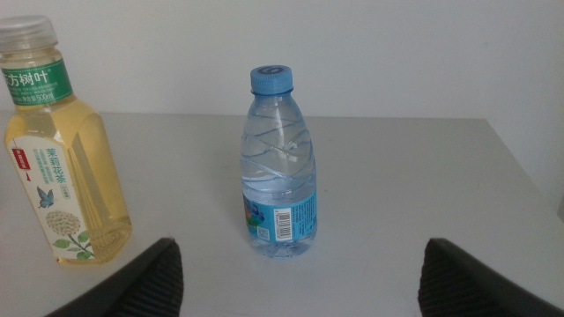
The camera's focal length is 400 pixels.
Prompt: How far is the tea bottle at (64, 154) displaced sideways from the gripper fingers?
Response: left by 16.9 centimeters

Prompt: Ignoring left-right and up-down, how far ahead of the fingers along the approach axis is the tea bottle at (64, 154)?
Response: 18.0 centimeters

